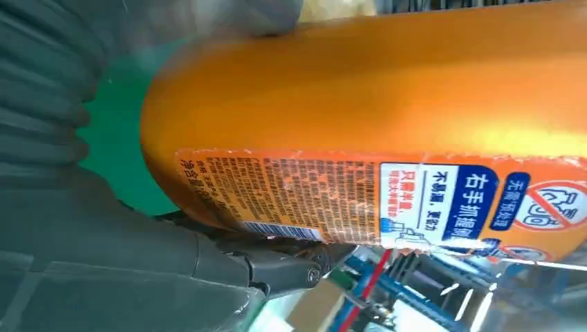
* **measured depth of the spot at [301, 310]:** 1.12 metres
